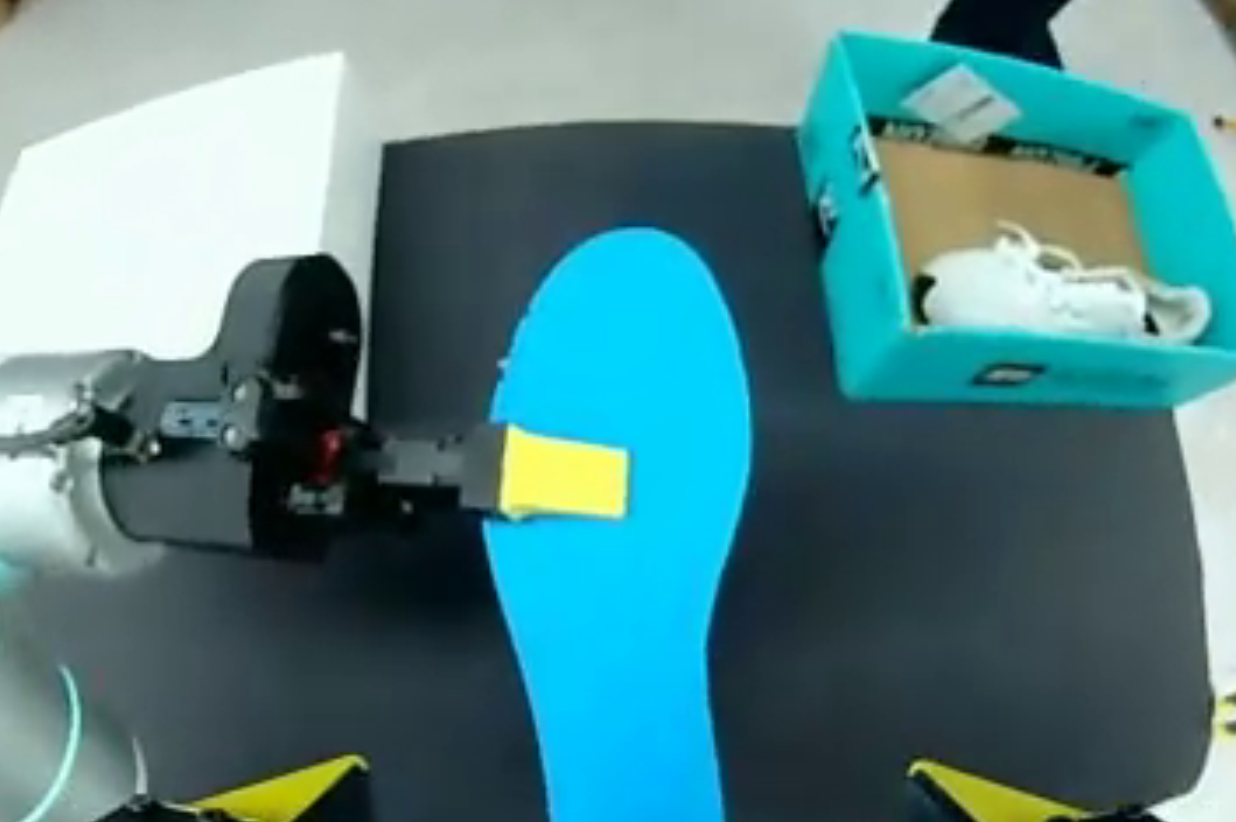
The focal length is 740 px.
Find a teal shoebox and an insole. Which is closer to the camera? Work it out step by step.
Teal shoebox: at (929, 141), depth: about 64.8 cm
Insole: at (625, 362), depth: about 24.8 cm
Compare the depths: 24.8 < 64.8
Closer: insole
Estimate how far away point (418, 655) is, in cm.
56.2
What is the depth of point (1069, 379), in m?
0.546
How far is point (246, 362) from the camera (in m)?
0.219
